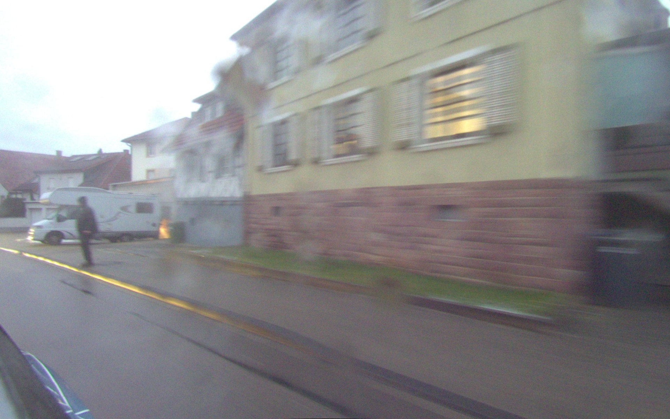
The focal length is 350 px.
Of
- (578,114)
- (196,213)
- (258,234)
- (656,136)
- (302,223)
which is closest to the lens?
(578,114)

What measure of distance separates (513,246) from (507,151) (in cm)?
162

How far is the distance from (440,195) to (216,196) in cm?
1046

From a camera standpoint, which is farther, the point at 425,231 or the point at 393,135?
the point at 393,135

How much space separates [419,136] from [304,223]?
3.39m

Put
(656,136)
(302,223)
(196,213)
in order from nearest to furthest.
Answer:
(656,136) < (302,223) < (196,213)

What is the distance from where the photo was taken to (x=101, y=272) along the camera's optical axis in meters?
9.15

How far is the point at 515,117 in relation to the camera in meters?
6.00

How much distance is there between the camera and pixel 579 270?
5.33 metres

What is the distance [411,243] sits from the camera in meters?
7.52

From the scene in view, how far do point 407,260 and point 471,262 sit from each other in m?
1.43

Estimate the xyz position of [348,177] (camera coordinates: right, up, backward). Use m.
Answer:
(0.49, 0.78, -8.98)

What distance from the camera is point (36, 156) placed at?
5350 centimetres

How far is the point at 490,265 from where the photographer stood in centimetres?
628

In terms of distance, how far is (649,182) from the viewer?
19.1 ft

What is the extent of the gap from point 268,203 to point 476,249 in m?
7.10

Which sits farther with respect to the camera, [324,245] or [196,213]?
[196,213]

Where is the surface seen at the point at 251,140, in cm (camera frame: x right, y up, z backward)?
(-285, 238, -1263)

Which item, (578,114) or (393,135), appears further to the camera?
(393,135)

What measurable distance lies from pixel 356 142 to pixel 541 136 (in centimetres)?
501

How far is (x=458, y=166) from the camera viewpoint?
268 inches

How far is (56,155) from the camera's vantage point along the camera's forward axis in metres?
54.5

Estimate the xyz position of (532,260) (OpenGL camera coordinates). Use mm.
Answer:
(3377, -848, -5792)
